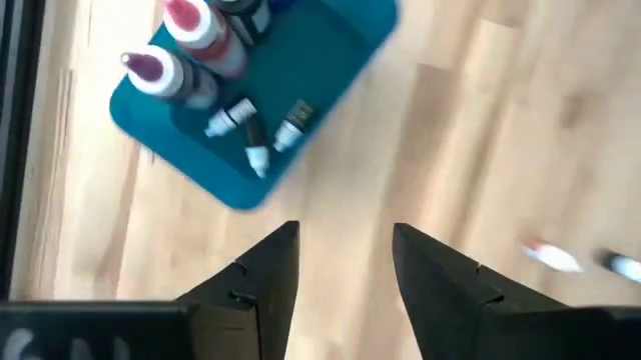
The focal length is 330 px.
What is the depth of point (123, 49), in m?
0.28
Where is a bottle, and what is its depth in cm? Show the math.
Pixel: (201, 31)
Edges: (184, 51), (225, 21)
Apparent span = sqrt((225 - 184)**2 + (51 - 21)**2) = 51 px
True span ~ 3.3 cm
Distance from the camera = focal length * true span / apparent span = 330 * 3.3 / 51 = 21.4 cm
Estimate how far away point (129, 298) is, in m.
0.31
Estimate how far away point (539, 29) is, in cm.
29.5
